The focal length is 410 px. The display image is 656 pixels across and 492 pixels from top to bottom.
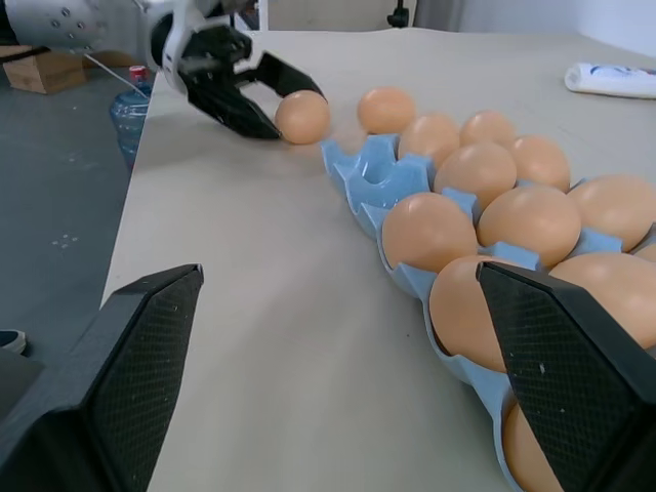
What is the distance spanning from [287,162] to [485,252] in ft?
0.568

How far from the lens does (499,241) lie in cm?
18.0

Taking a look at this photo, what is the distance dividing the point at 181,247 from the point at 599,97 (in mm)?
515

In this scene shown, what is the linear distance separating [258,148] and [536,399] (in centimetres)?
28.2

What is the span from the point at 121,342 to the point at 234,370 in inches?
4.26

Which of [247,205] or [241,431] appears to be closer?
[241,431]

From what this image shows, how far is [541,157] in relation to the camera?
0.755ft

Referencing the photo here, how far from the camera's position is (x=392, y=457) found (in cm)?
13.9

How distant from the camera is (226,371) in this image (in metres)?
0.164

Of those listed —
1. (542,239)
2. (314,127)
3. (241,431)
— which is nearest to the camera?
(241,431)

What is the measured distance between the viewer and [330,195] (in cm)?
27.5

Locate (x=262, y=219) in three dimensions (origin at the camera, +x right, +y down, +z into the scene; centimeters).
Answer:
(-3.6, -1.5, 24.8)

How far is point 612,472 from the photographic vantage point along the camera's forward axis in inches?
2.36

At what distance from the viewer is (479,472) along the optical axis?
136 millimetres

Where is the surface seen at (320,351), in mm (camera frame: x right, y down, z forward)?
(-1, 46, 175)

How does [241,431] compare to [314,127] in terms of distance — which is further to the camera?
[314,127]

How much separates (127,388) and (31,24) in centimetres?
34.2

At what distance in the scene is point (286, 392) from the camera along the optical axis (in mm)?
158

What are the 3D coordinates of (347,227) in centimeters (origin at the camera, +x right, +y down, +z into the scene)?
(1.5, -1.0, 24.6)

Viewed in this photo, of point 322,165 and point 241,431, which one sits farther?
point 322,165

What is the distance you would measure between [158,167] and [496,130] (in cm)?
23.7

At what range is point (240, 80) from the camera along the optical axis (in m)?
0.357

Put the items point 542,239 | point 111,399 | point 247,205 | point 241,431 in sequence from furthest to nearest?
point 247,205 > point 542,239 > point 241,431 > point 111,399
